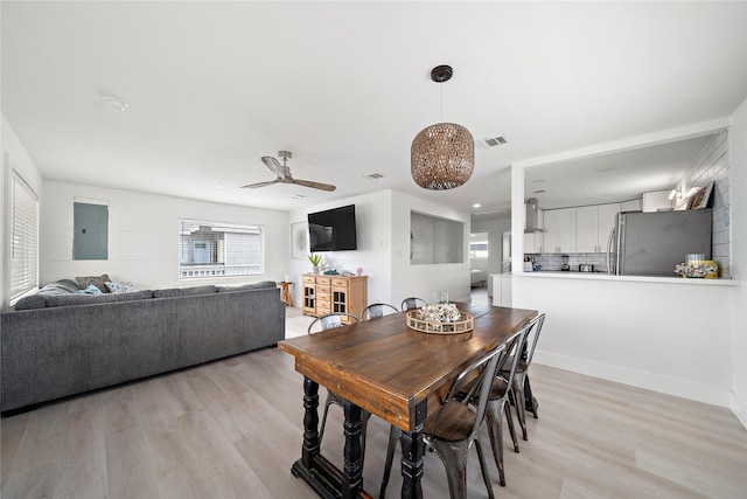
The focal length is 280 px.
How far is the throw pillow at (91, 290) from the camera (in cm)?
381.6
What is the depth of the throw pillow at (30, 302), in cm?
236.1
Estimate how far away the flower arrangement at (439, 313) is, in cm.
194.7
